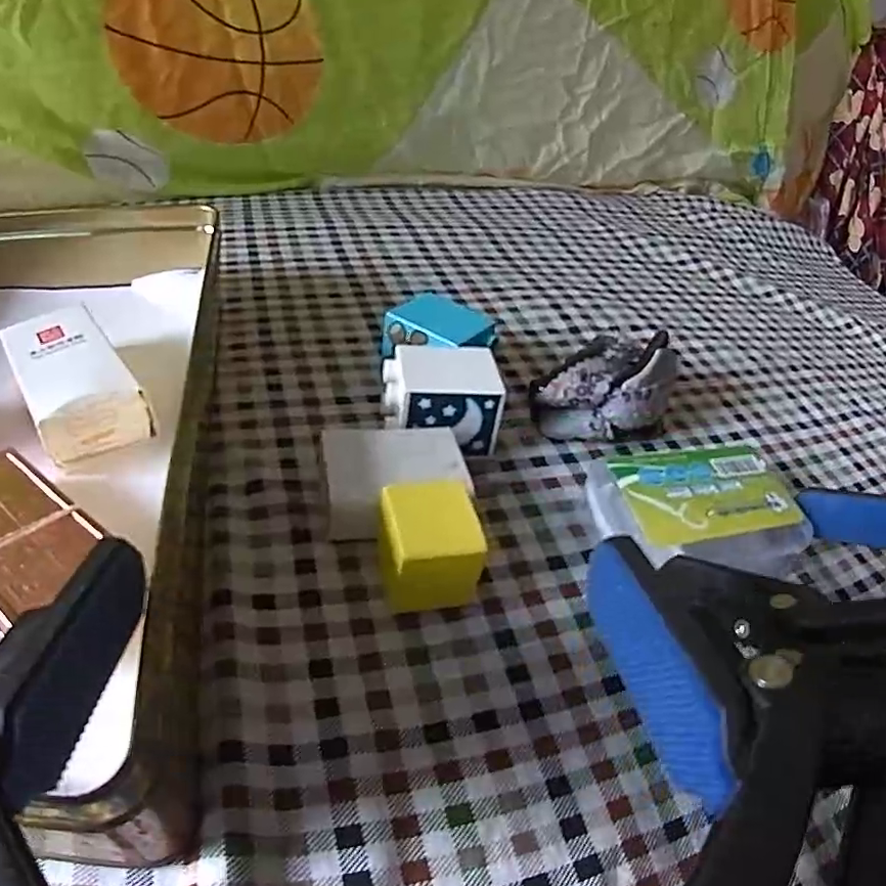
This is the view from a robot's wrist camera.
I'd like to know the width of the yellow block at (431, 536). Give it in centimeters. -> 2.9 centimeters
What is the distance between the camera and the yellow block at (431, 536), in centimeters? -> 16.6 centimeters
